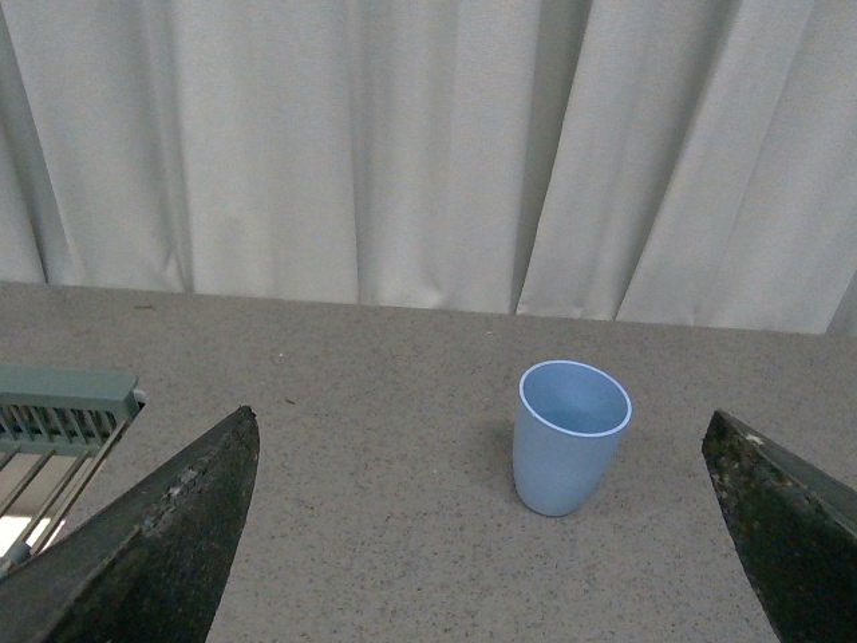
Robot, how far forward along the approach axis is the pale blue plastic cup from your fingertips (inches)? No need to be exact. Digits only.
10
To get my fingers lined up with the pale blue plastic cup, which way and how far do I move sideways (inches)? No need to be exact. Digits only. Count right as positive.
+4
